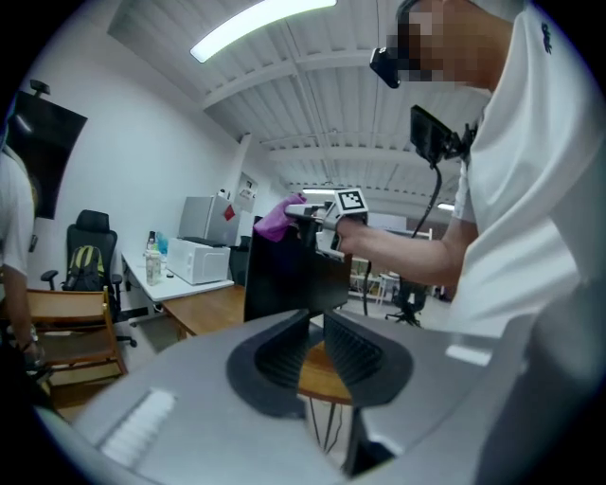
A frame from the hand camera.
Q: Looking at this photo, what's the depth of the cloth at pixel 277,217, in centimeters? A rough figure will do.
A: 33cm, roughly.
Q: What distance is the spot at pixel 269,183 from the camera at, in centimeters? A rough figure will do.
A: Looks like 268cm.
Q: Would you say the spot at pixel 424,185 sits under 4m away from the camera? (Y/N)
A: Y
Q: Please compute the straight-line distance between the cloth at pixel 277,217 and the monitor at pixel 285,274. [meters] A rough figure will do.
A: It comes to 0.19m.
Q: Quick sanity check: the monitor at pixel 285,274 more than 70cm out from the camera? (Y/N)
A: N
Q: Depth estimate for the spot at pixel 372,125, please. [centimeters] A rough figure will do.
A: I'd say 149cm.
